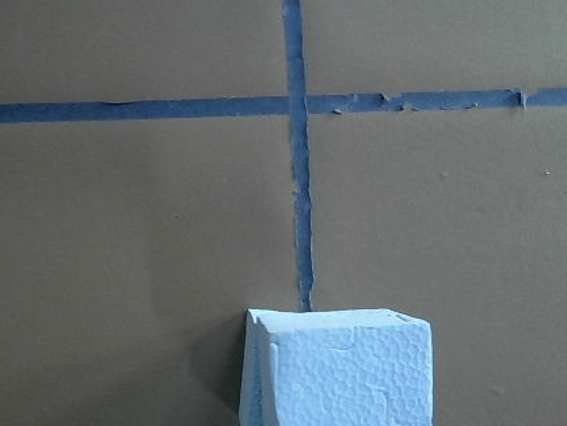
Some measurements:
Between pixel (65, 33) and pixel (406, 368), which is nearer the lens? Tell me briefly.
Answer:
Going with pixel (406, 368).
Quick check: how far is pixel (427, 59) from pixel (8, 254)? [centimeters] Tell me briefly.
Answer:
Close to 25.2 cm.
Estimate the distance from the camera to pixel (87, 322). [centimeters] Tell me briefly.
Answer:
33.4 cm or so.
How far away does pixel (269, 300) sit from the point where this was shot? [centimeters] Answer in a sentence.
Answer:
The camera is 34.5 cm from pixel (269, 300).
Depth reading at pixel (427, 59)? [centimeters] Tell me briefly.
Answer:
Roughly 35.8 cm from the viewpoint.
At what distance from the camera does pixel (8, 254) appear? [centimeters] Tell me briefly.
Answer:
About 33.0 cm.
Checking: how far is pixel (87, 322) from pixel (65, 33)? [centimeters] Tell me briefly.
Answer:
About 15.5 cm, straight-line.
If I'm looking through this camera, how far away is pixel (529, 402)? [centimeters] Answer in a sentence.
Answer:
The camera is 36.1 cm from pixel (529, 402).
